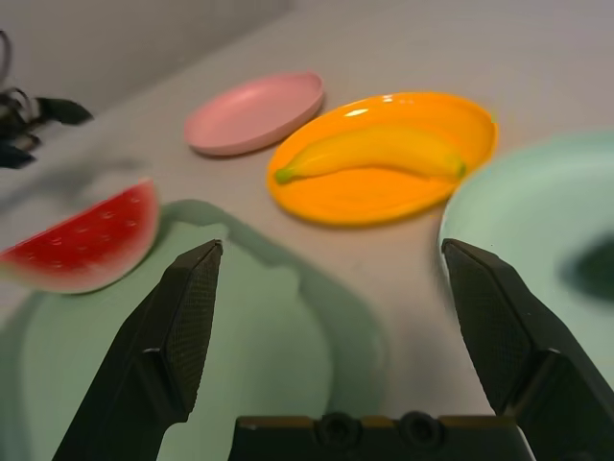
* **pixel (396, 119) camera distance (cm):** 36.1
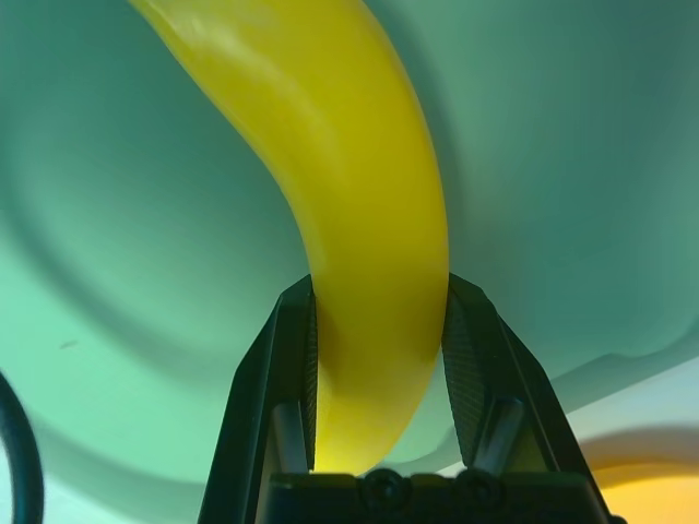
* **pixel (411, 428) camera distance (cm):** 16.7
